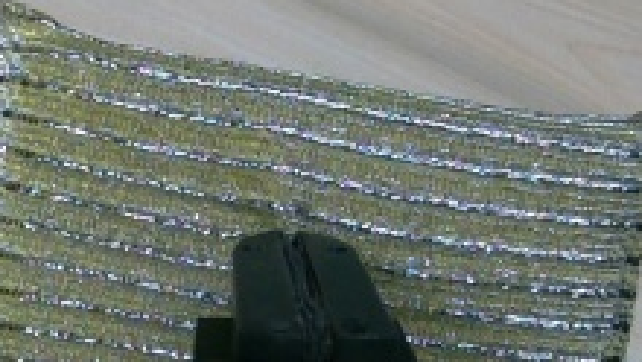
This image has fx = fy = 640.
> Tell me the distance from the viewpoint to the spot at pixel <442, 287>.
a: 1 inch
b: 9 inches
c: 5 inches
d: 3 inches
c
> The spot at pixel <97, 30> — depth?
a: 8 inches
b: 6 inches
a
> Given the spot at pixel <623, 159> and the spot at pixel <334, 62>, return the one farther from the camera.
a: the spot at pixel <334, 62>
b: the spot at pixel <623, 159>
a
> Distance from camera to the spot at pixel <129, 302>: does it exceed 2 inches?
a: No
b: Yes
b
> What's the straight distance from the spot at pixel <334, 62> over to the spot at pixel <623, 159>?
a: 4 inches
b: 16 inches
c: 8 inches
a
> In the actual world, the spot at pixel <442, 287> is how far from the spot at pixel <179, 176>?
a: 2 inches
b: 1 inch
a
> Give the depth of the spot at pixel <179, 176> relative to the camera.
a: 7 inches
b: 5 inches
b
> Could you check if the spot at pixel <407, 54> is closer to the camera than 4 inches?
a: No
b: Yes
a
